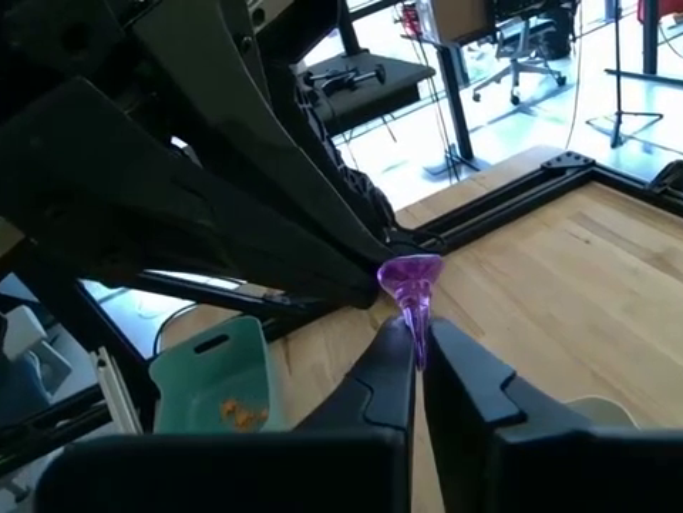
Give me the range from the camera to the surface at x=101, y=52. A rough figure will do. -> I'd say 11 cm.
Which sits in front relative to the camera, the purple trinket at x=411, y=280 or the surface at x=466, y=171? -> Going with the purple trinket at x=411, y=280.
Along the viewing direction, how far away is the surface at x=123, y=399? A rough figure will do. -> It's 58 cm away.
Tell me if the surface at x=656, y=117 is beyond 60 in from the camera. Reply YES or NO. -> YES
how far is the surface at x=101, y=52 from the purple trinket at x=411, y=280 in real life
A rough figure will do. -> About 9 cm.
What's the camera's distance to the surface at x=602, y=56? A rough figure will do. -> I'd say 320 cm.
